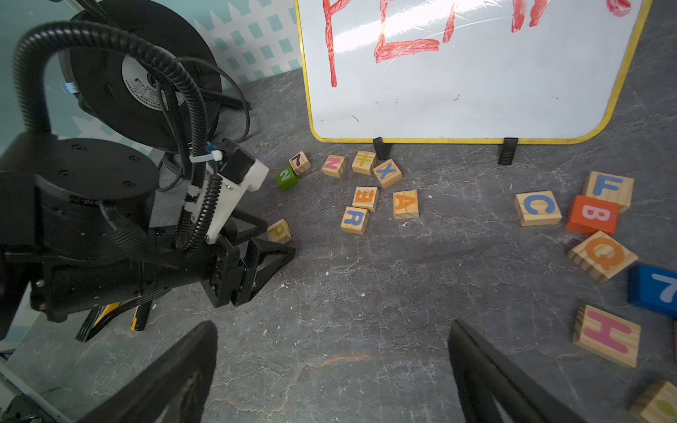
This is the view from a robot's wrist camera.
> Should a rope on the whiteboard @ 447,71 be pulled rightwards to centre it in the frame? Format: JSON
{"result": "no"}
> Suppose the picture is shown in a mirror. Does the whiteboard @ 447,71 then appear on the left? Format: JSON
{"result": "yes"}
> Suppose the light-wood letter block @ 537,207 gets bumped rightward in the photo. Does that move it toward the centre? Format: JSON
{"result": "no"}
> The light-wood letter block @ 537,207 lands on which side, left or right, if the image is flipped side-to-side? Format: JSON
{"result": "left"}
